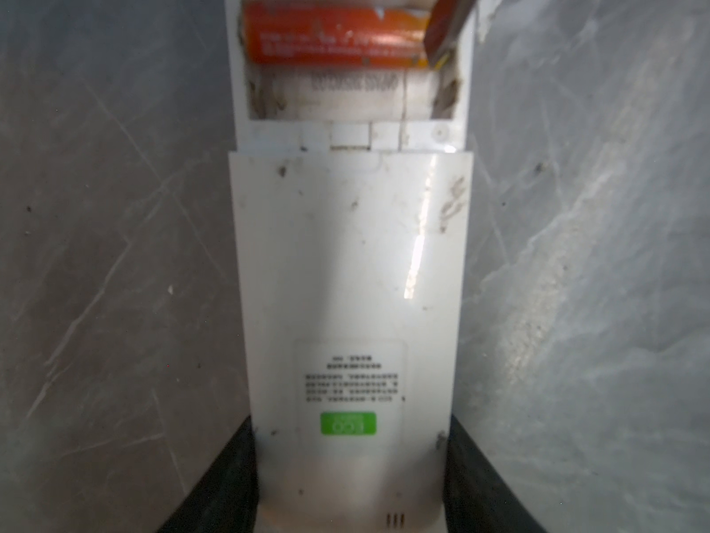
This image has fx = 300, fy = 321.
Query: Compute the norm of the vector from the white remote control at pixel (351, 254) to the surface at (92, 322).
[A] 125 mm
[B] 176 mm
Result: [A] 125 mm
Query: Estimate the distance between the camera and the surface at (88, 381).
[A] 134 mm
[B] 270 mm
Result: [A] 134 mm
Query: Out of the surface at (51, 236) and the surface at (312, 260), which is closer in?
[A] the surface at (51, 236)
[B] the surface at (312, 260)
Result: [B] the surface at (312, 260)
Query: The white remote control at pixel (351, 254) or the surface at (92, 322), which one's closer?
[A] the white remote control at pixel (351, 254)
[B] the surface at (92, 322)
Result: [A] the white remote control at pixel (351, 254)
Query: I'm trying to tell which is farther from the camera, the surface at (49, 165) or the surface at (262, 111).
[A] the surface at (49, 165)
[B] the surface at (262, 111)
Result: [A] the surface at (49, 165)
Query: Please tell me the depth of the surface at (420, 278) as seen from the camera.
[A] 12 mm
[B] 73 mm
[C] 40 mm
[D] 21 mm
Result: [B] 73 mm
